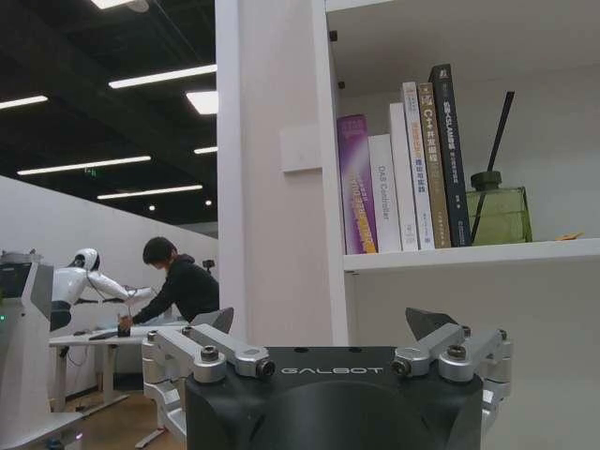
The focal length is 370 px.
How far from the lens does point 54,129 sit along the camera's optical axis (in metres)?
5.694

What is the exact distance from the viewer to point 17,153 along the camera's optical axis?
20.395 feet

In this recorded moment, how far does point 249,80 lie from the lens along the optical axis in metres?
0.773

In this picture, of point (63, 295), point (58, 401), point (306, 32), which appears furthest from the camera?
point (58, 401)

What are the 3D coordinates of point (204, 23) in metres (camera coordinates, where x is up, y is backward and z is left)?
(2.212, -3.951, 1.019)

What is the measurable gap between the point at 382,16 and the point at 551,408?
0.650 m

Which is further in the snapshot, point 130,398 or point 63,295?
point 130,398

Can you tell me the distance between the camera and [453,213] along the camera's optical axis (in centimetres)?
47.4

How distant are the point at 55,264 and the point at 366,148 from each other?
399.7cm

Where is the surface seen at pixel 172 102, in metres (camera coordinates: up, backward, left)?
(1.815, -5.275, 1.817)

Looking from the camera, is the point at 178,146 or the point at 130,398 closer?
the point at 130,398

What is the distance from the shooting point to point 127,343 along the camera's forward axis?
9.029 feet

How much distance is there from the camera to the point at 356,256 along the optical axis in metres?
0.437

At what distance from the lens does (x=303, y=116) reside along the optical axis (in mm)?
738

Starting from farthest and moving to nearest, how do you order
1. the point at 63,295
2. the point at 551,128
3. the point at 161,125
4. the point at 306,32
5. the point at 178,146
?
the point at 178,146 → the point at 161,125 → the point at 63,295 → the point at 306,32 → the point at 551,128

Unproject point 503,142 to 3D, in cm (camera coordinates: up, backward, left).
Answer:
(15.6, -65.4, -36.7)

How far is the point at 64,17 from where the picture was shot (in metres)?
3.785

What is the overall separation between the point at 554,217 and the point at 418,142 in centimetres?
31.7

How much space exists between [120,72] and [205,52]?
122.2 centimetres

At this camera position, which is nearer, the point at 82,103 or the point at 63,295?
the point at 63,295

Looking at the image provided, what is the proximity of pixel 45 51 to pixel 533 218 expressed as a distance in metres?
4.605

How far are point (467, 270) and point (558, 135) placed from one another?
28.6 cm

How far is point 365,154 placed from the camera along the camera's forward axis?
514 mm
